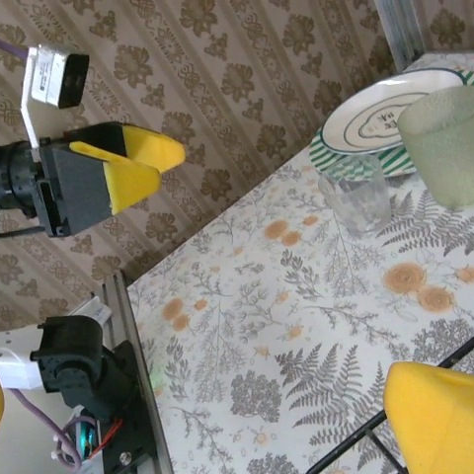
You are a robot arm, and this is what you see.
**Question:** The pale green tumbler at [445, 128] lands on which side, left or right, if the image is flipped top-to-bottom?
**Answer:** right

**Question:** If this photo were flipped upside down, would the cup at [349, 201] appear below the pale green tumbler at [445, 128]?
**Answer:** no

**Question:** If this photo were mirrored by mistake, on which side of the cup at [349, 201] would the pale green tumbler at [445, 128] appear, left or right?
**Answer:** left

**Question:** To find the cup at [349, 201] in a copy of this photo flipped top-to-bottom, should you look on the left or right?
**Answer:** right

